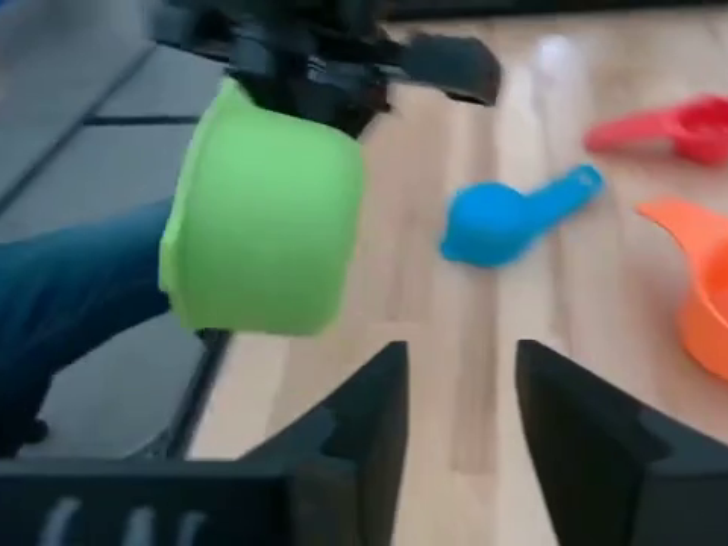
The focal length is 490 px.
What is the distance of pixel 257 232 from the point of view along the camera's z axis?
13.2cm

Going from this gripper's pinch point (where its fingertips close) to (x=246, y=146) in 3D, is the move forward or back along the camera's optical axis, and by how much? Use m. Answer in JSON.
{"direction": "forward", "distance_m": 0.028}

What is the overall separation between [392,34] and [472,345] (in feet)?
1.474

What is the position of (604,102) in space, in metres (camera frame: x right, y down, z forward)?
(0.229, -0.163, 0.449)

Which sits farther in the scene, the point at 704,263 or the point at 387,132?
the point at 387,132

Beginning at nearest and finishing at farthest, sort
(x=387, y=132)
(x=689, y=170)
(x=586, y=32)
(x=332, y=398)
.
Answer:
(x=332, y=398) < (x=689, y=170) < (x=387, y=132) < (x=586, y=32)

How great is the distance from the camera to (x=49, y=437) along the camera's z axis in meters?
1.188

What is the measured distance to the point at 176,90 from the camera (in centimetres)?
238.5

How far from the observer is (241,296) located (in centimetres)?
13.9

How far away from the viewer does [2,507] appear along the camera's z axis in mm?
39

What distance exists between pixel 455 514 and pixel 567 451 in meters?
0.201

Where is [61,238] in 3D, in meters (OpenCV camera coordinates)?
(-0.392, -0.044, 0.681)

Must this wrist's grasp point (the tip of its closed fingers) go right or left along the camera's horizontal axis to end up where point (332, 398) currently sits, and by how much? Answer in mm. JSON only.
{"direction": "left", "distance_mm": 26}

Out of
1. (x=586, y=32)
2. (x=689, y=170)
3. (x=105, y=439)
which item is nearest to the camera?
(x=689, y=170)

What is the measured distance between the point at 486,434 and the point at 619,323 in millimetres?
115

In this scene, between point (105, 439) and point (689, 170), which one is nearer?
point (689, 170)

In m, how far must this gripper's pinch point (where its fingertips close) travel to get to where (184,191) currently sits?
0.081

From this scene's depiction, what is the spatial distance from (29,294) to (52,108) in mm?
2224

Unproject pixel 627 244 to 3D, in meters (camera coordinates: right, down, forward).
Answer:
(0.191, -0.020, 0.340)

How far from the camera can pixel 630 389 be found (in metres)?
0.272

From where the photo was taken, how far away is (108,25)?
9.876ft

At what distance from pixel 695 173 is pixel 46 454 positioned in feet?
4.397

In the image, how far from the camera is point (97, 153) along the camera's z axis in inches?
83.21

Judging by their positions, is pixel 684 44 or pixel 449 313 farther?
pixel 684 44

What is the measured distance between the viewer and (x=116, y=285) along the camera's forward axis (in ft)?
2.187

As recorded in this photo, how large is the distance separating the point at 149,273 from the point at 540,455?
668mm

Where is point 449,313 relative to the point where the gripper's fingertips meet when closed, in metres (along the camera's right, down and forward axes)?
(0.037, 0.008, 0.224)
